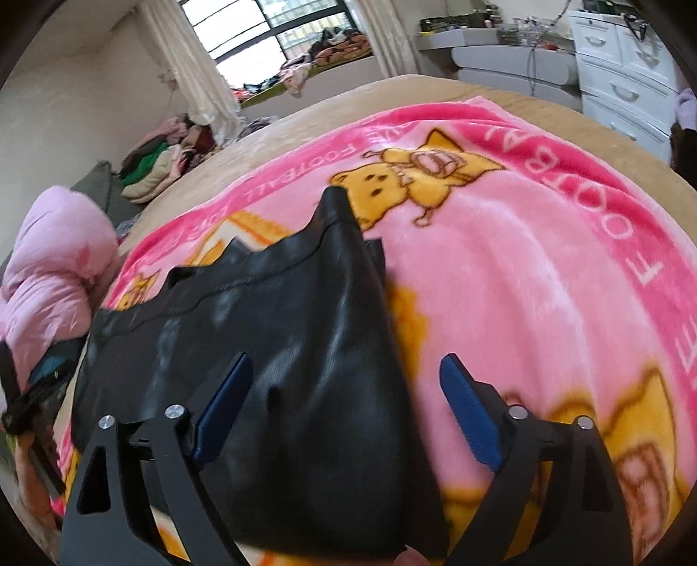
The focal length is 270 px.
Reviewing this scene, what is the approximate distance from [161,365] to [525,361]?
0.273m

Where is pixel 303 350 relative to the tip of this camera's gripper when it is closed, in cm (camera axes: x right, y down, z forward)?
(-2.4, -0.2, 1.2)

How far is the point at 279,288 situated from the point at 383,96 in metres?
0.927

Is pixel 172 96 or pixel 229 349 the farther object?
pixel 172 96

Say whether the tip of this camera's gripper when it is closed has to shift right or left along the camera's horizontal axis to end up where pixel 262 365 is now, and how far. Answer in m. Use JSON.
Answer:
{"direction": "left", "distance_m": 0.050}

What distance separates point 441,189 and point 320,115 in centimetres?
86.2

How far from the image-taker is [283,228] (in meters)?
0.332

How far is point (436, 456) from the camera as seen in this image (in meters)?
0.114

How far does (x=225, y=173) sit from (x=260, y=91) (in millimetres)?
2070

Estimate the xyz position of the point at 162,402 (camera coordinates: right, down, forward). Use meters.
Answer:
(-0.149, 0.094, 0.163)

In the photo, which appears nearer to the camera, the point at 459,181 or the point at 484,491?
the point at 484,491

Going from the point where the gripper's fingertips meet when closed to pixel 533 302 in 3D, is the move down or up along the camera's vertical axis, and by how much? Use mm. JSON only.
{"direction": "up", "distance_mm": 26}

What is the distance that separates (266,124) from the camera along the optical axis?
6.523 ft

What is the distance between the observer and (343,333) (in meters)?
0.134

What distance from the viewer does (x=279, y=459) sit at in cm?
10.9

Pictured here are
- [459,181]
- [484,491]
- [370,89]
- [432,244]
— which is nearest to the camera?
[484,491]

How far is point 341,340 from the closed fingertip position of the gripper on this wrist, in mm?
10

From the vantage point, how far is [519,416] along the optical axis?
0.064 metres

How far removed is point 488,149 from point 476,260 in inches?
7.44

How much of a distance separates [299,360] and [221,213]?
46.4 centimetres

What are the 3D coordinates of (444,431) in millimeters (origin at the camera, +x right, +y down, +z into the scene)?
(52, 78, 122)

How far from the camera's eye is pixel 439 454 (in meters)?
0.114

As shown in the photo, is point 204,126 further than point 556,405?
Yes

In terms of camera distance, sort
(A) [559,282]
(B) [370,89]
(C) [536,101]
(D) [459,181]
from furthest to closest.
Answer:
(B) [370,89], (C) [536,101], (D) [459,181], (A) [559,282]

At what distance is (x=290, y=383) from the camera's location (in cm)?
13.2

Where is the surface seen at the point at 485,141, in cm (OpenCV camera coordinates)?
(17.5, -18.2, 26.8)

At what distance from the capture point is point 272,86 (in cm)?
200.5
